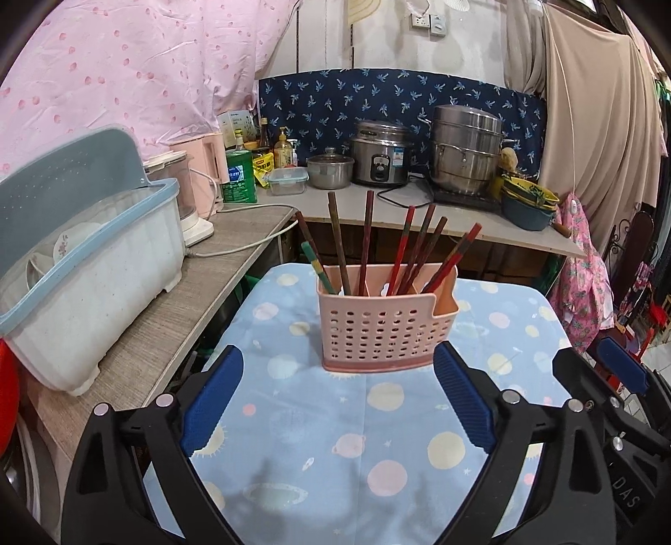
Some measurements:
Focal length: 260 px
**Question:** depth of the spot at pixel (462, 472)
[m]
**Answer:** 0.22 m

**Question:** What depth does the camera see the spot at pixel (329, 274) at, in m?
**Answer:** 0.33 m

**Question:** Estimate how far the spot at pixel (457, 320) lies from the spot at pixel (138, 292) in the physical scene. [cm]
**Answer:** 55 cm

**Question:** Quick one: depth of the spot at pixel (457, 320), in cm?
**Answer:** 44 cm

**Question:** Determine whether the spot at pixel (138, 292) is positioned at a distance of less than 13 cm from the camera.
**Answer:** no

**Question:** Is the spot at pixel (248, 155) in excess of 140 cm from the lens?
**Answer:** no

